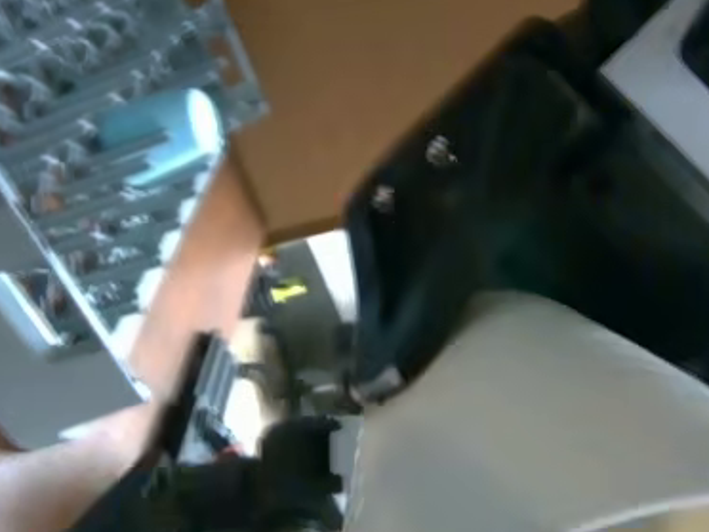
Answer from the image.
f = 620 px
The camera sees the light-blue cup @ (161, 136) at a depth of 500 mm.
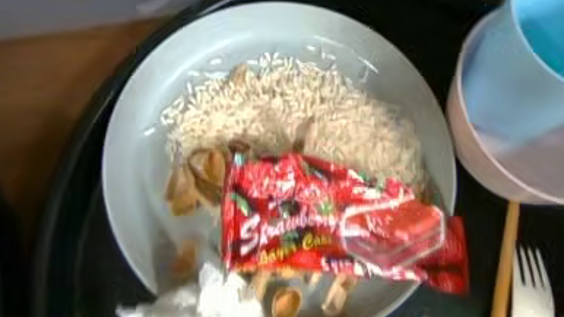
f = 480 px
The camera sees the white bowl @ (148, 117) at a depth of 266 mm.
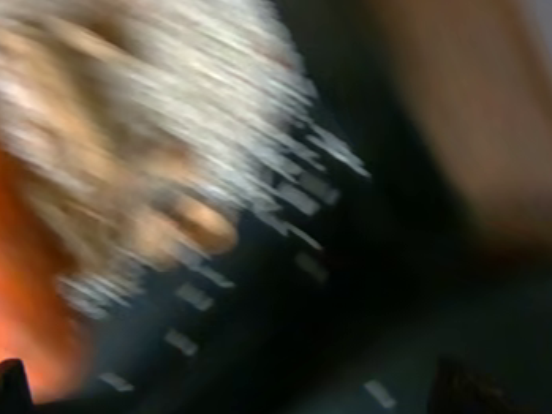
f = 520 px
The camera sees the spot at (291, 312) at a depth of 201 mm.
